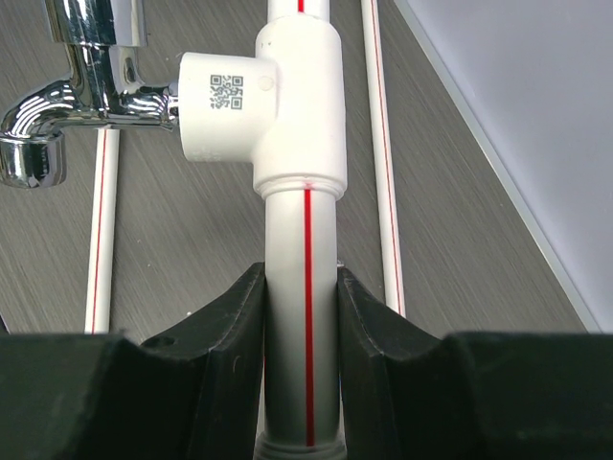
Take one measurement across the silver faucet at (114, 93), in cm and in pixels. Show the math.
Actual span ≈ 5.0 cm
Opposite edges: (29, 93), (176, 93)
Apparent span = 176 − 29 = 147 px
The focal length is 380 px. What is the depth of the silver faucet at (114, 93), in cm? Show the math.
Distance = focal length × actual span / apparent span = 380 × 5.0 / 147 = 12.9 cm
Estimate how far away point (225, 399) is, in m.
0.066
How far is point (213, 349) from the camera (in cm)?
6.6
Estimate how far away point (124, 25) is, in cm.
11.3
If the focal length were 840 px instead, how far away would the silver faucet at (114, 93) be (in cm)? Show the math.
Distance = focal length × actual span / apparent span = 840 × 5.0 / 147 = 28.6 cm
